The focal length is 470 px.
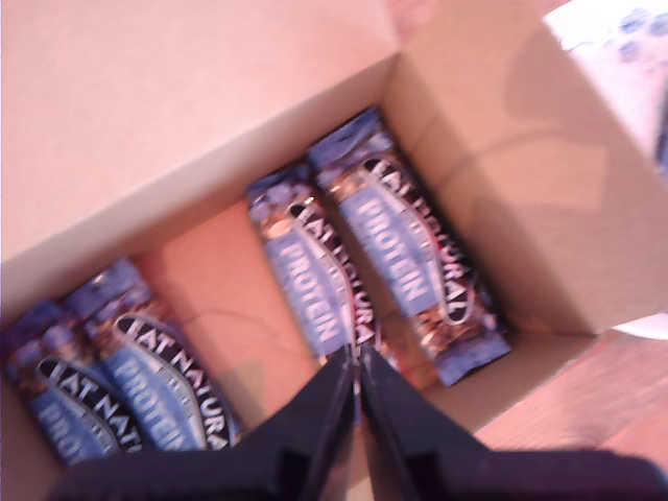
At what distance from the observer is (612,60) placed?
285 millimetres

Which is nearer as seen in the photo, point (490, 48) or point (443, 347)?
point (490, 48)

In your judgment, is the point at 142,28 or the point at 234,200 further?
the point at 234,200

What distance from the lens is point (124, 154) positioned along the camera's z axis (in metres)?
0.176

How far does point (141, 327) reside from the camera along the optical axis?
0.239 metres

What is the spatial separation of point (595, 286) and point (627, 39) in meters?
0.187

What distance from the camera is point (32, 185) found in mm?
170

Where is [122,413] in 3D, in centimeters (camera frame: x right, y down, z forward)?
(-10.7, 7.7, 23.2)

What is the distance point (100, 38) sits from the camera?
6.46 inches

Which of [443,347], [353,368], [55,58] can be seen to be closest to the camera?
[353,368]

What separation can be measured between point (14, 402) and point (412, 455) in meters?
0.237

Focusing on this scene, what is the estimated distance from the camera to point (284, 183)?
0.825 ft

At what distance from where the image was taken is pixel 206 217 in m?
0.260

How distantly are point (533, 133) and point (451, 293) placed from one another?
8.6cm

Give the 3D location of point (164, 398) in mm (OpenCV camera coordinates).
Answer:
(-87, 70, 235)

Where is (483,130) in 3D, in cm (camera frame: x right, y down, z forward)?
(5.5, -4.9, 18.4)

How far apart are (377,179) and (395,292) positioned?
5.8cm

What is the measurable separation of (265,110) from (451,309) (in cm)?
12.7

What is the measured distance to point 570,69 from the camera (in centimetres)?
16.8

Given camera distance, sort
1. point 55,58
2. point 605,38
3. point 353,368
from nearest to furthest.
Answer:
point 353,368 < point 55,58 < point 605,38

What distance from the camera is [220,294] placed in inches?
10.31

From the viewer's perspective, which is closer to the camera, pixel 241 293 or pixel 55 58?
pixel 55 58

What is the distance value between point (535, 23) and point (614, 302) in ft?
0.347
